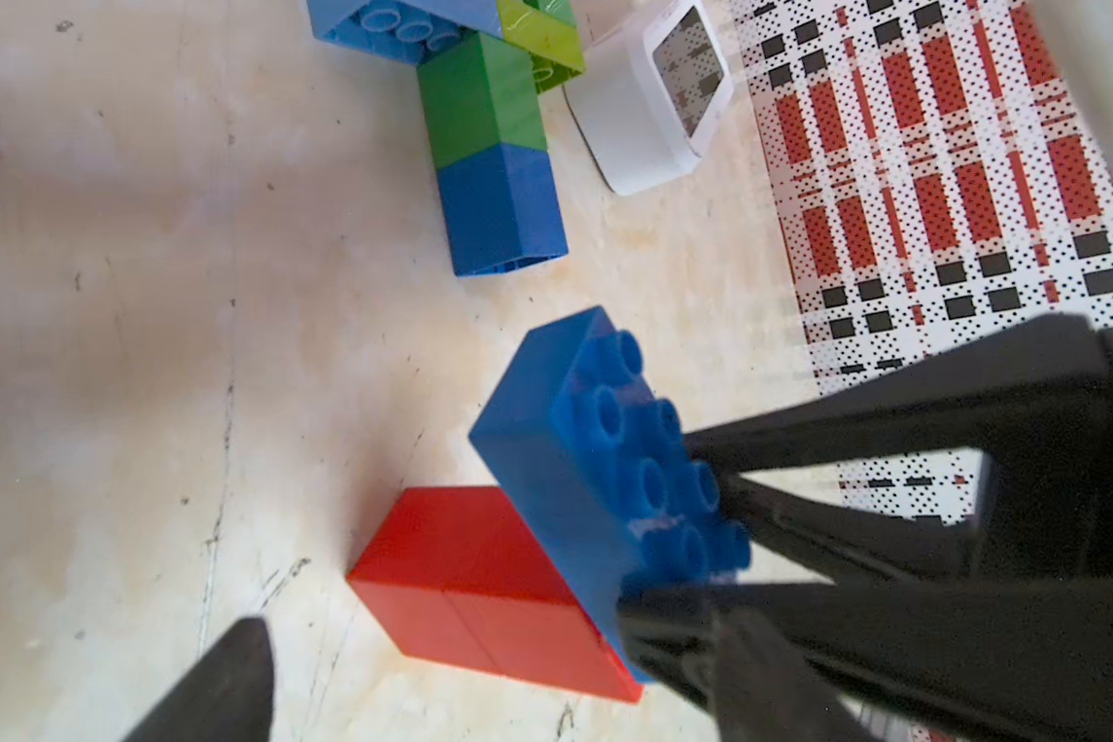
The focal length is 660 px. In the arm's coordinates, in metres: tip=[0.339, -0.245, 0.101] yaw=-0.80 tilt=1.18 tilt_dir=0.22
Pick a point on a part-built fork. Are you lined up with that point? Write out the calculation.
Part-built fork: pixel (478, 95)
Where the gripper would land if lowered straight down: (185, 637)
Gap right in the picture ≈ 0.058 m
Gap up in the picture ≈ 0.159 m
Picture right, in the arm's axes = (cos(yaw), sin(yaw)) = (cos(-0.80), sin(-0.80)) = (0.697, -0.717)
Picture up, in the arm's axes = (-sin(yaw), cos(yaw)) = (0.717, 0.697)
Move = gap right × picture right + gap up × picture up = 0.058 × (0.697, -0.717) + 0.159 × (0.717, 0.697) = (0.154, 0.069) m
Target = tip + move = (0.339, -0.245) + (0.154, 0.069) = (0.493, -0.176) m
Length of the move = √(0.154² + 0.069²) = 0.169 m
Lined up (within 0.02 m)? 0.169 ≥ 0.02, so no
